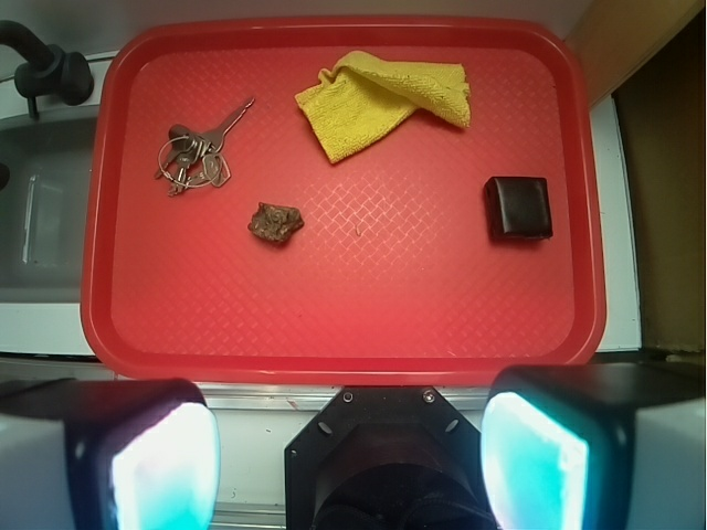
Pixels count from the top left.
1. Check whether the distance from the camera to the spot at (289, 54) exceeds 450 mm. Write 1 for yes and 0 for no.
0
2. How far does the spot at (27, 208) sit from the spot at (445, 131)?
The distance is about 396 mm.
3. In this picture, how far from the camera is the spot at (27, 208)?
328 mm.
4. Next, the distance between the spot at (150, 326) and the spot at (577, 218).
Just about 363 mm.
